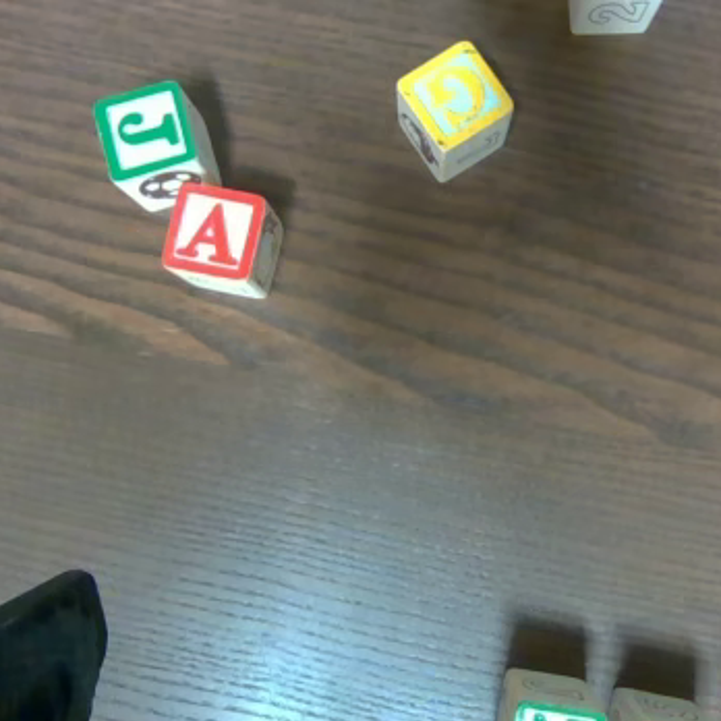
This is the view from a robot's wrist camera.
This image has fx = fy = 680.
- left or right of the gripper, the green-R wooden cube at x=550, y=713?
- right
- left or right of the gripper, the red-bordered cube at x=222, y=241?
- left
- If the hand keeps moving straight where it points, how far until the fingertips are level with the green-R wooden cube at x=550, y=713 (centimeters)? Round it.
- approx. 7 centimeters
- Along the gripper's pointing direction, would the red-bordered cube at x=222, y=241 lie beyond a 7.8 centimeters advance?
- yep
